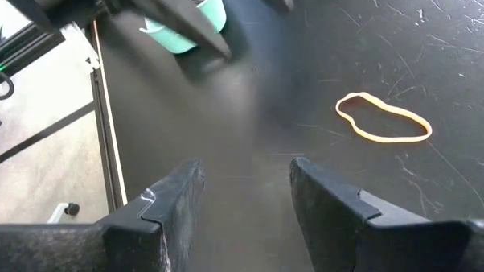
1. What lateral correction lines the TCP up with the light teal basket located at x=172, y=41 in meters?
left 0.076
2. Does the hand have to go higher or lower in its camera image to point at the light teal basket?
up
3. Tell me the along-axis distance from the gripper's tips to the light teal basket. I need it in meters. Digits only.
0.235
